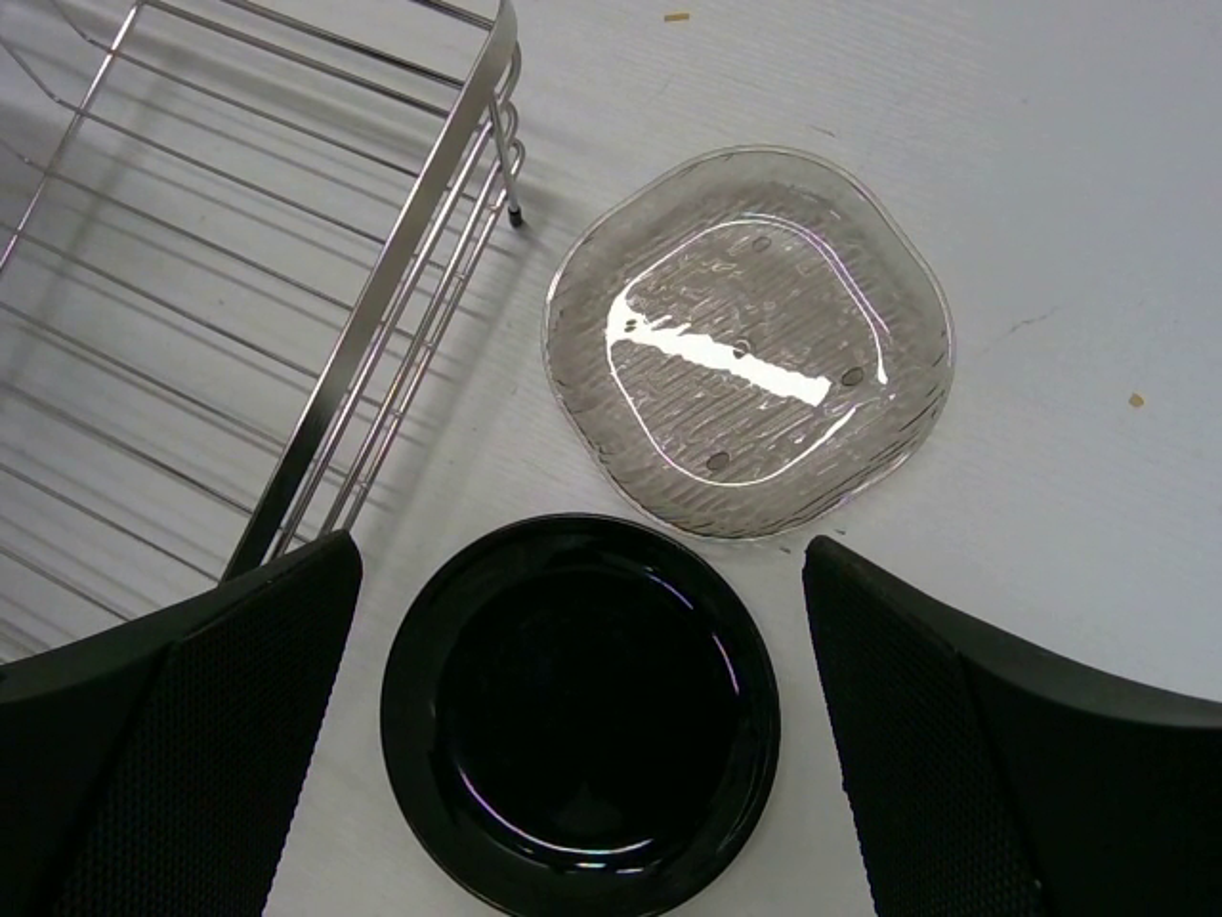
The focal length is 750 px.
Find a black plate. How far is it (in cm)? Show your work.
Location: (577, 711)
Edges: (380, 715), (778, 715)
Apparent size = 778 − 380 = 398 px
Physical size ≈ 14.9 cm
Depth = focal length × physical size ÷ apparent size = 750 × 14.9 ÷ 398 = 28.1 cm
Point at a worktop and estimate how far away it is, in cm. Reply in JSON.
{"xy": [1072, 193], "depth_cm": 29.3}
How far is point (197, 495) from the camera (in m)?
0.326
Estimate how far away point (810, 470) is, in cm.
29.3
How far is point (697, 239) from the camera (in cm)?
30.9
